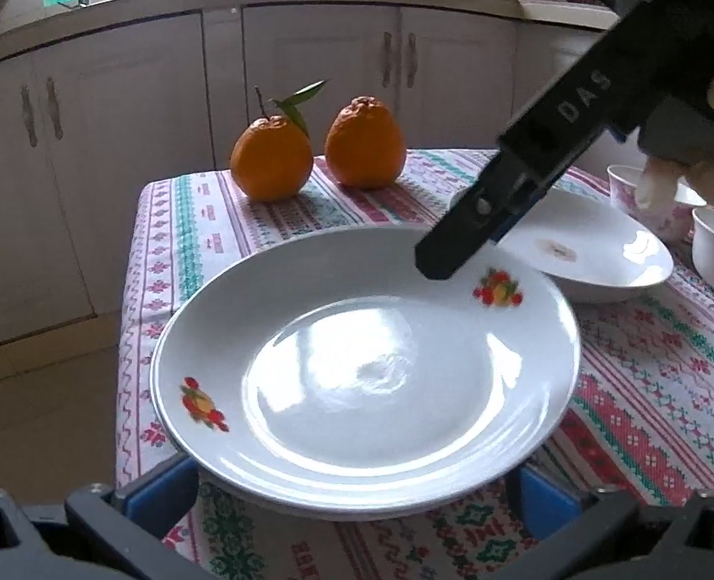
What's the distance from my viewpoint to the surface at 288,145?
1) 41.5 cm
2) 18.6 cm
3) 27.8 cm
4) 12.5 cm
1)
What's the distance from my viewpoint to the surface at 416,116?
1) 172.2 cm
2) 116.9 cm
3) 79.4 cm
2)
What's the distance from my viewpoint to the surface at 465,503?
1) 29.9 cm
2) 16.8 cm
2)
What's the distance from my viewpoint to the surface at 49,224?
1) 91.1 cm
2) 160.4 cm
1)
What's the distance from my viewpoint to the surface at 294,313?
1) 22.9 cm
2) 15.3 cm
1)
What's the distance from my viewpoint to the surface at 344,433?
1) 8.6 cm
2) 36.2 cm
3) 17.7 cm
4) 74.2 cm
3)
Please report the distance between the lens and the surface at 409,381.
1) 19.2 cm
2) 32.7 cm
1)
